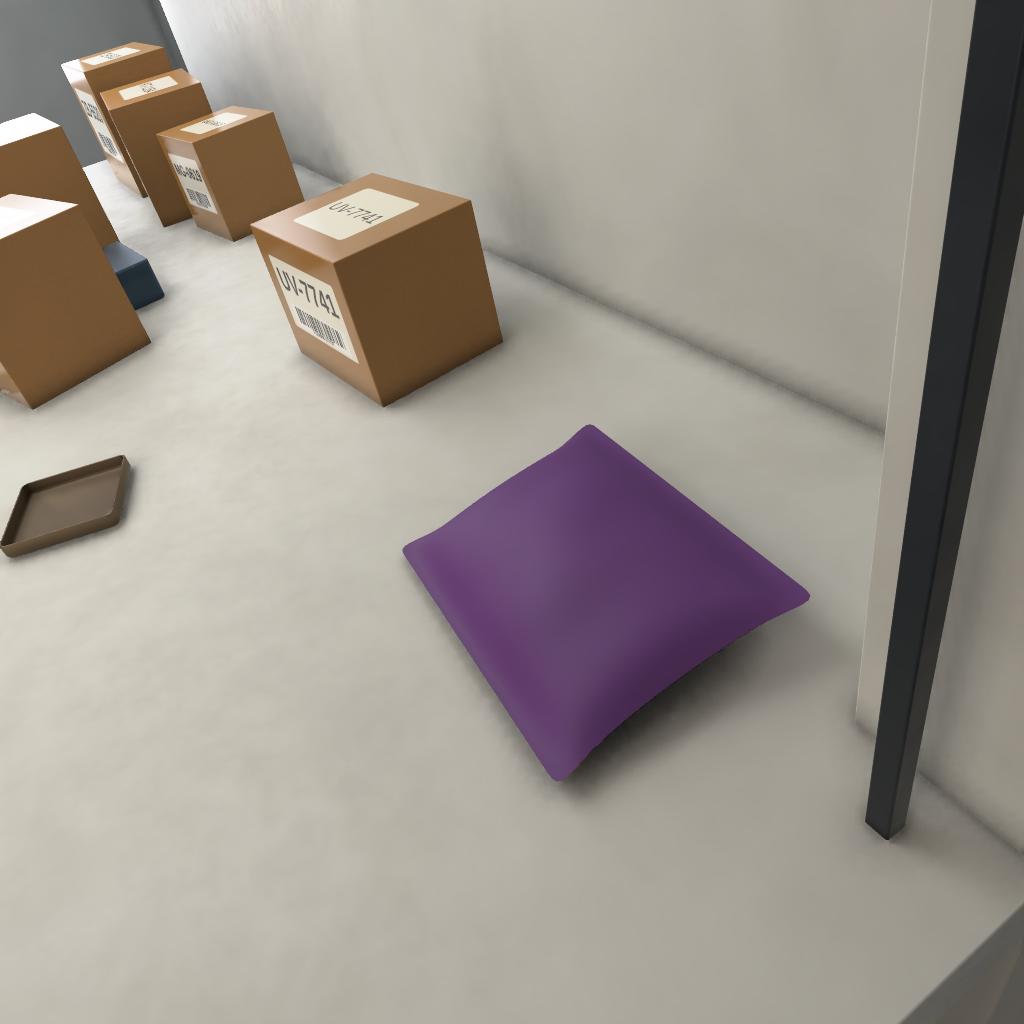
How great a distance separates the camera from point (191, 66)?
9.151 feet

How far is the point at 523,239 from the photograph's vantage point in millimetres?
1415

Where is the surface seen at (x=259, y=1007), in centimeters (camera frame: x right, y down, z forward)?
(-17.7, 34.8, 58.3)

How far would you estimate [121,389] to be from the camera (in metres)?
1.408

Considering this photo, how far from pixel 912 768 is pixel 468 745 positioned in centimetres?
34.8

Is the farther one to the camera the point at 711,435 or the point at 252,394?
the point at 252,394

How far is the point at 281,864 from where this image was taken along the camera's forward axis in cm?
66.5

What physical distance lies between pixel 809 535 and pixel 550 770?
1.198 ft

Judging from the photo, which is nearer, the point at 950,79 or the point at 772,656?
the point at 950,79

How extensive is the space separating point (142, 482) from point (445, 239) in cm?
54.0

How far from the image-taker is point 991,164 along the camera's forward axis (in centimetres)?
29.6

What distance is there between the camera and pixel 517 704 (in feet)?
2.338

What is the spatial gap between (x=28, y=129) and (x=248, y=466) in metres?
1.162

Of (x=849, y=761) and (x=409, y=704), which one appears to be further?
(x=409, y=704)

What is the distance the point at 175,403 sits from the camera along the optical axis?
132.8 centimetres

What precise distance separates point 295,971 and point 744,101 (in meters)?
0.901

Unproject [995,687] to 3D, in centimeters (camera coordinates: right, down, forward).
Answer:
(29.6, 10.7, 50.7)

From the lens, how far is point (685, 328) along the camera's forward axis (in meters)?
1.146

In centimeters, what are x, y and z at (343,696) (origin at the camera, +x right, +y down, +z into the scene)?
(-16.0, 17.5, 78.8)

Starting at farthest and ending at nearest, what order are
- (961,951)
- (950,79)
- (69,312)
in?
(69,312) > (961,951) > (950,79)

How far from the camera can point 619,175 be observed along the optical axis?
1.107m

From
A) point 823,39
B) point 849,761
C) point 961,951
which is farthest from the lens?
point 823,39

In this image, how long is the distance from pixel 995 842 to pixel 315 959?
486mm
